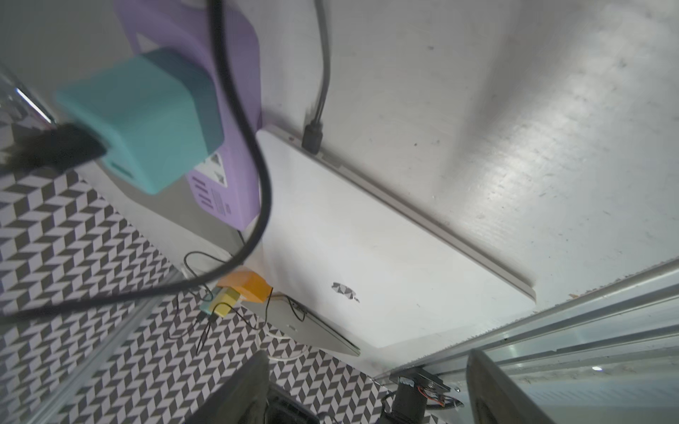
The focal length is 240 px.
### Between the surface at (x=457, y=341) and the black plug at (x=313, y=138), how far is it? (Unit: m)
~0.246 metres

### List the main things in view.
White panel, teal block, purple object, cables, orange and yellow blocks, patterned floor, gripper

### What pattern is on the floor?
Black, white and grey geometric tiling

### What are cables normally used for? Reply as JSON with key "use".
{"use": "carrying power or data"}

